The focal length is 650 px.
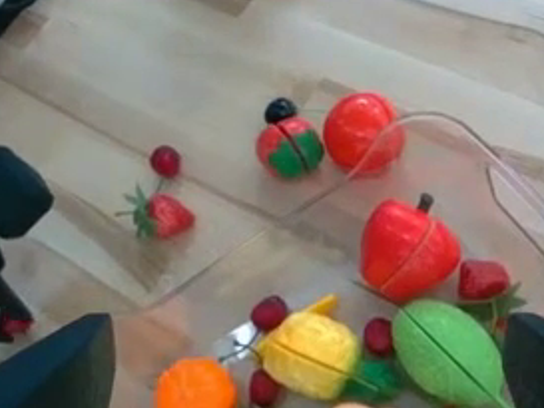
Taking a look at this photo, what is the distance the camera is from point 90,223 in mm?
494

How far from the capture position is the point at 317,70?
1.669ft

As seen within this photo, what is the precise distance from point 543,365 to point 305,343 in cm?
28.2

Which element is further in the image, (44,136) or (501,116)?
(44,136)

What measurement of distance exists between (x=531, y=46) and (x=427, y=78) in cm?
7.7

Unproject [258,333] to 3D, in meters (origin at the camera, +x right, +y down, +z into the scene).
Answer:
(-0.009, 0.085, 0.426)

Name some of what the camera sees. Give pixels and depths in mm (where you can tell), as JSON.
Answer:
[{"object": "red apple", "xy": [409, 249], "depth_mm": 380}, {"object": "clear tupperware", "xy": [533, 217]}]

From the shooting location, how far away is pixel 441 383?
35.4 centimetres

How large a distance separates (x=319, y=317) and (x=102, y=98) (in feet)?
0.910

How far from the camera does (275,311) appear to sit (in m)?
0.416

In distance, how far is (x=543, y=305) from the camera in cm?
40.0

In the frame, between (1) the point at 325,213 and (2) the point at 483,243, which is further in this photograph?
(1) the point at 325,213

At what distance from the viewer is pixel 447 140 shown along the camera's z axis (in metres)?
0.461

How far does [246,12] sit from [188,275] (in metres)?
0.231

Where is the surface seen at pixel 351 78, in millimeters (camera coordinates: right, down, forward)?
(60, -95, 499)

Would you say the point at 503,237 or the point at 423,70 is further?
the point at 423,70

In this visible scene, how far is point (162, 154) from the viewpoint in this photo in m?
0.482

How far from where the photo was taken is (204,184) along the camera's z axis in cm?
48.7
